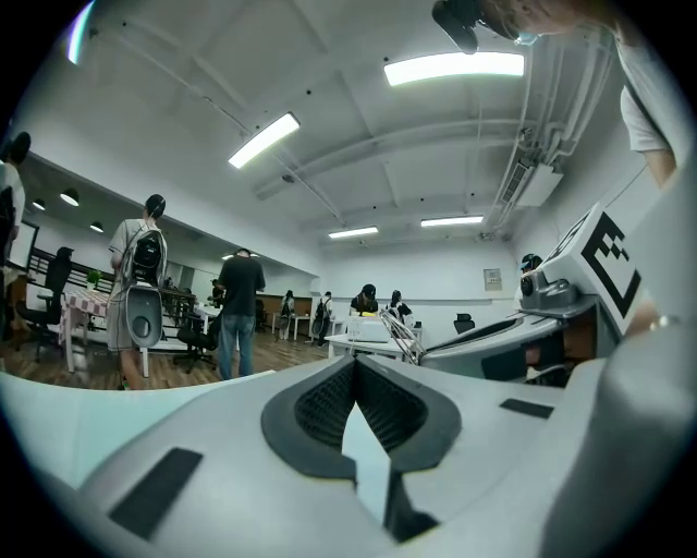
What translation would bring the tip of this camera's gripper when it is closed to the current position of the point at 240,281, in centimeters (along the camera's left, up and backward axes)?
(119.2, -0.9, -146.0)

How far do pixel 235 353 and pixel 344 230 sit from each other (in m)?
3.256

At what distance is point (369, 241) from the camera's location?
4371 mm

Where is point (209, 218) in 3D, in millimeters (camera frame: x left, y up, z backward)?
(2484, 1016, -2285)

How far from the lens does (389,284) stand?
4.196 meters

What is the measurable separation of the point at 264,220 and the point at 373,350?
11.401 ft

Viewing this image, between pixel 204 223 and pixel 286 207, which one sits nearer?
pixel 204 223

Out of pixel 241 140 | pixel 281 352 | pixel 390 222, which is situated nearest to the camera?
pixel 241 140

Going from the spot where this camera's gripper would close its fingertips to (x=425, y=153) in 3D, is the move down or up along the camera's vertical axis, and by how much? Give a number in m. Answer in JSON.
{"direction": "up", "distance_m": 1.924}

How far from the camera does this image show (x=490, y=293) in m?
3.172

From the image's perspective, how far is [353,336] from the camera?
1.580 m

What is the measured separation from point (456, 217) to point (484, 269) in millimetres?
1780

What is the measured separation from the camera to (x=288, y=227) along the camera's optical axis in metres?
4.005

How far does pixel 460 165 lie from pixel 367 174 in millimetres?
1579

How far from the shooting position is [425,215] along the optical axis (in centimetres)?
305.8

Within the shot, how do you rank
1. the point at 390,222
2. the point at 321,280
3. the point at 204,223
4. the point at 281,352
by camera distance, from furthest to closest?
1. the point at 321,280
2. the point at 390,222
3. the point at 281,352
4. the point at 204,223

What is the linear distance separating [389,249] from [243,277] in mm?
3631

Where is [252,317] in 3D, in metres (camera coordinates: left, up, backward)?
(1.074, -0.457, -1.610)

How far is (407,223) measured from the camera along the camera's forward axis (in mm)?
3908

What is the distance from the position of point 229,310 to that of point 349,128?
276.2 centimetres

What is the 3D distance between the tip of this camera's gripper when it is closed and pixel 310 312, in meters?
5.173

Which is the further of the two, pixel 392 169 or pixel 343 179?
pixel 343 179

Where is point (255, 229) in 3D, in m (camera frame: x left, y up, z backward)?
(2.039, 1.002, -3.170)

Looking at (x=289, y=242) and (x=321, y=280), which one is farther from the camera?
(x=321, y=280)

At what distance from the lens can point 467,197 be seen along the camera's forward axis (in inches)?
99.30

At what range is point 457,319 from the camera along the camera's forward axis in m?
2.705

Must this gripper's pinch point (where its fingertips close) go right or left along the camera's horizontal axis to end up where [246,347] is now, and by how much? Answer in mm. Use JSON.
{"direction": "left", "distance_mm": 1140}
